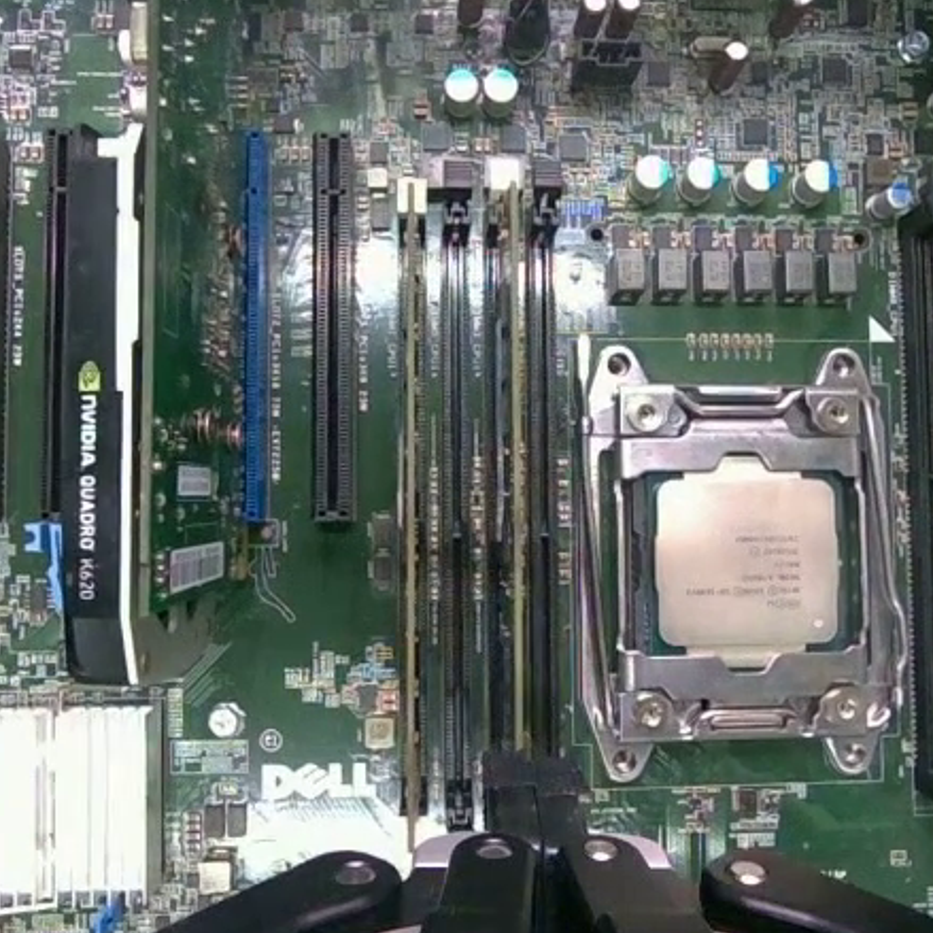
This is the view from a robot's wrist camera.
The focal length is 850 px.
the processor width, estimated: 4.4 cm.
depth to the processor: 19.6 cm.
